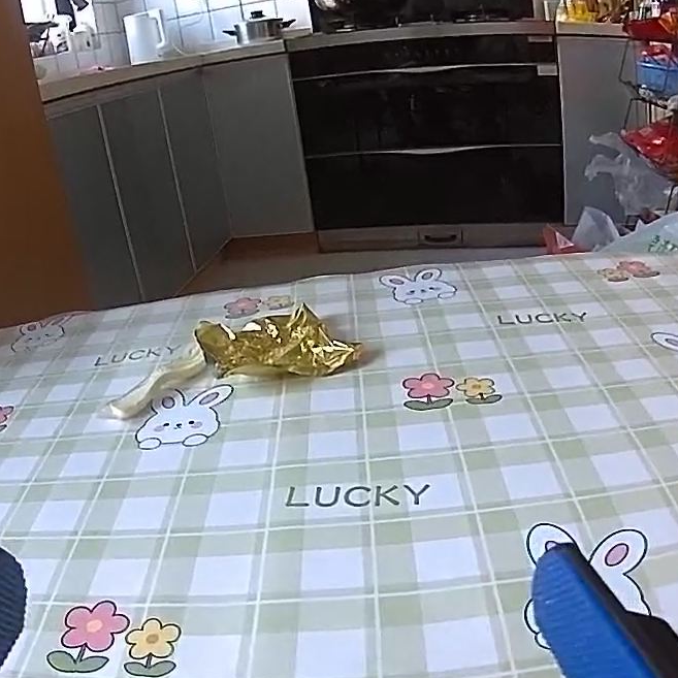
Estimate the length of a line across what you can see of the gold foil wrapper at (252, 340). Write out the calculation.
Real span ≈ 13.1 cm
Edge pixels: (197, 340), (342, 340)
Apparent span = 342 - 197 = 145 px
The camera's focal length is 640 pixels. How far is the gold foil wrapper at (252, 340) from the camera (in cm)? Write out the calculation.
Distance from the camera = focal length × real span / apparent span = 640 × 13.1 / 145 = 57.8 cm
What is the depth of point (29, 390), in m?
0.622
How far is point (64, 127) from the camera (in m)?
1.323
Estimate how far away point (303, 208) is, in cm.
226.5
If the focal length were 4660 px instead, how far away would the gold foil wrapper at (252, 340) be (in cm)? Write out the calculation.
Distance from the camera = focal length × real span / apparent span = 4660 × 13.1 / 145 = 421.0 cm
